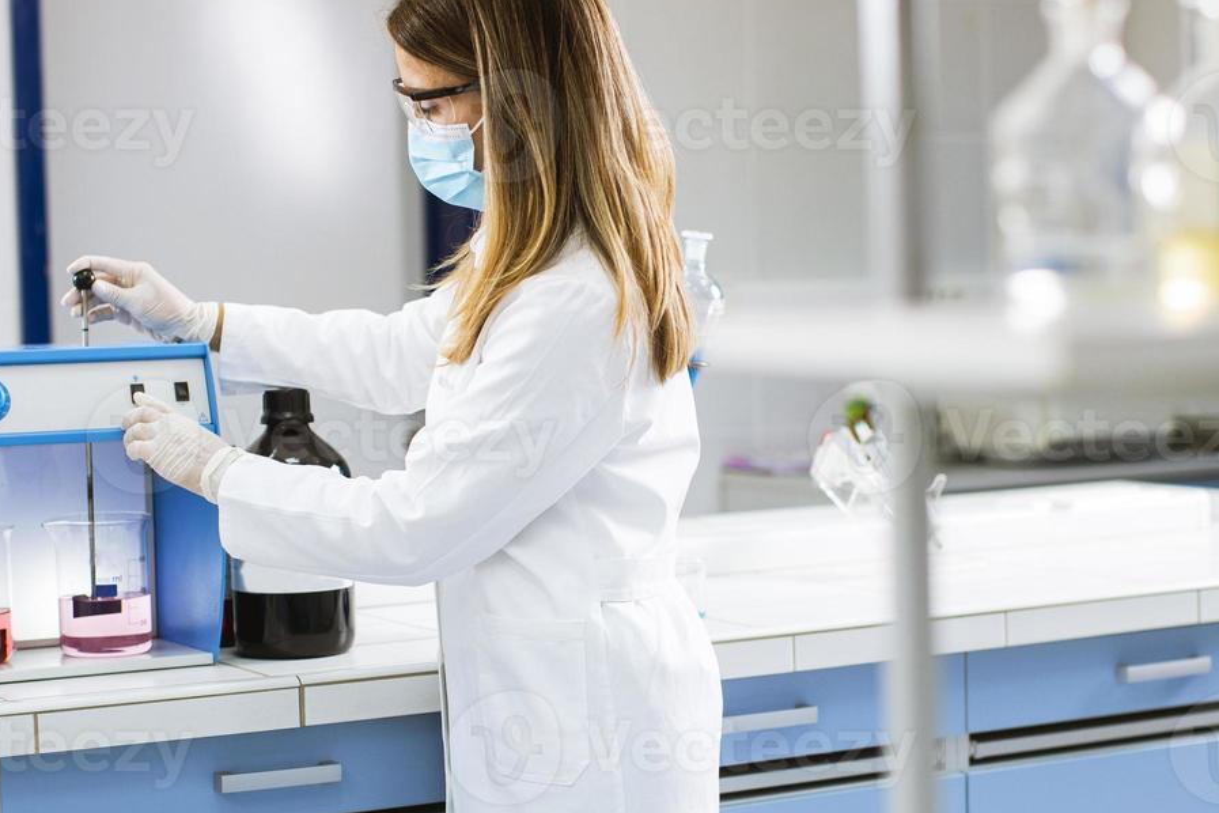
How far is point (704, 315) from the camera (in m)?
2.805
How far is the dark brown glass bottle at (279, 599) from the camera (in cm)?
232.8
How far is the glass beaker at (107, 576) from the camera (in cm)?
234.6
